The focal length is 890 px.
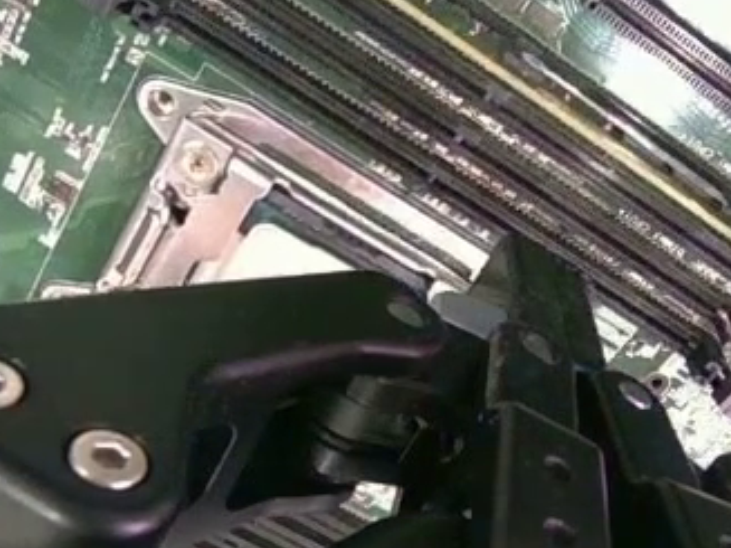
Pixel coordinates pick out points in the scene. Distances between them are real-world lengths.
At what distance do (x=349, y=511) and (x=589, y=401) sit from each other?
126 millimetres

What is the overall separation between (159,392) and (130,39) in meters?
0.120

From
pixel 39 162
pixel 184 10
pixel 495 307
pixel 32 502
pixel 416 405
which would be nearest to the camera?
pixel 32 502

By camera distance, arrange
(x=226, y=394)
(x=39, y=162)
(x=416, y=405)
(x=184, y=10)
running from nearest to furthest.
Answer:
(x=226, y=394) → (x=416, y=405) → (x=184, y=10) → (x=39, y=162)

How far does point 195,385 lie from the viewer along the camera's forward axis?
0.088 m

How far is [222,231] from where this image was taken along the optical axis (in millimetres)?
194

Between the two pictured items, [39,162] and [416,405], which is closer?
[416,405]

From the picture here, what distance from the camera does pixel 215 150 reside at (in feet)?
0.619

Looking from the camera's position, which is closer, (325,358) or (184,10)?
(325,358)

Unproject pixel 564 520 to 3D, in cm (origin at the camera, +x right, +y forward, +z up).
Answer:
(2.0, 8.4, -2.4)

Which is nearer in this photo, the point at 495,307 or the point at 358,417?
the point at 358,417

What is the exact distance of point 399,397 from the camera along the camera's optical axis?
112mm

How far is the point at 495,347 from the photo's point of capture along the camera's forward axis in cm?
12.0

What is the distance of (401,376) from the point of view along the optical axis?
0.112m

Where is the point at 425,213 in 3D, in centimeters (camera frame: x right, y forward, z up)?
(1.3, 19.3, 1.3)

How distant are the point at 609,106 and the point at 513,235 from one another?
0.041 m

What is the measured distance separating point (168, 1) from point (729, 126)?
11.3 cm

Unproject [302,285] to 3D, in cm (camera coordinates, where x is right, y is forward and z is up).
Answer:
(-0.8, 11.2, -0.2)

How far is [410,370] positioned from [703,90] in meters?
0.092

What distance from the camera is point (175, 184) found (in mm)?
195

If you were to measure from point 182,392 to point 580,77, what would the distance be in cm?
11.9

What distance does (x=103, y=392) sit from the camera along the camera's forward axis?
0.269 feet

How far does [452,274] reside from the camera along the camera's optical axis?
19.7cm
